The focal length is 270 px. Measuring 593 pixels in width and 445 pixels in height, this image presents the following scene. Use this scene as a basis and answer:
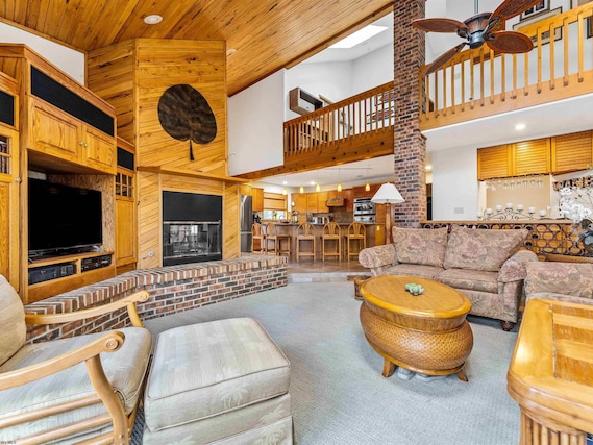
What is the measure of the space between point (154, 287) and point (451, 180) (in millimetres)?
5606

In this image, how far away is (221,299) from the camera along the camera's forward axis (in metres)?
3.56

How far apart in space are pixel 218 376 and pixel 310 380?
35.1 inches

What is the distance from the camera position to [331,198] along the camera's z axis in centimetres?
938

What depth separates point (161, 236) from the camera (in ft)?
11.5

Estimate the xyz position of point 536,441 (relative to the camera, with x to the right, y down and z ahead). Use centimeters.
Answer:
(62, 56, 67)

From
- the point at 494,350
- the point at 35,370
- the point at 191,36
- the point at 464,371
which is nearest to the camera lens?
the point at 35,370

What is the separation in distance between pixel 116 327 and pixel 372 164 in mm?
5921

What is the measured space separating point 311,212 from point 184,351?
877 centimetres

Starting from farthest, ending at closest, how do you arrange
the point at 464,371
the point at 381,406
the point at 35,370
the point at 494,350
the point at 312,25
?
1. the point at 312,25
2. the point at 494,350
3. the point at 464,371
4. the point at 381,406
5. the point at 35,370

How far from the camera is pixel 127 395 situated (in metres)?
1.04

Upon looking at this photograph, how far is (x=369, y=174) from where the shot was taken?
7.82 m

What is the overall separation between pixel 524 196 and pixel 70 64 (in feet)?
26.3

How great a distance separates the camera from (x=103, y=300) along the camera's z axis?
8.04 feet

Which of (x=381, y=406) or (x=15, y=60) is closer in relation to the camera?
(x=381, y=406)

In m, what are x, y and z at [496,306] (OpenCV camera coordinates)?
(1.93, 0.81, 2.52)

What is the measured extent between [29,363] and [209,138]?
3.49m

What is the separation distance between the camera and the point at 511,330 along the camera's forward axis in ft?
8.16

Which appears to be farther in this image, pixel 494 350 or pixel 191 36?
pixel 191 36

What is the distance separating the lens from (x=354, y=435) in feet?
4.25

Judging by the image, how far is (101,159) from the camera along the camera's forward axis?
2718 mm

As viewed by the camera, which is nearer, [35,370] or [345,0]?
[35,370]

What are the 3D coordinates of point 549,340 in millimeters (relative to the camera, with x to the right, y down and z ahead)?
(879, 408, 899)
